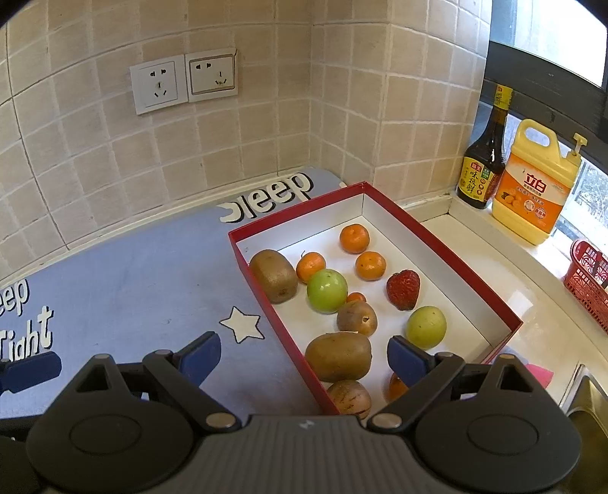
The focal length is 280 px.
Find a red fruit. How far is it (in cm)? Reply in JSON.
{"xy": [402, 285], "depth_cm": 32.4}
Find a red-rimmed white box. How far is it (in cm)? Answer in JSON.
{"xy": [482, 323], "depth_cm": 29.5}
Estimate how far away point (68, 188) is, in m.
0.335
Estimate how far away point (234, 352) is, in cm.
30.6
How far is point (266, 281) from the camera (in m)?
0.325
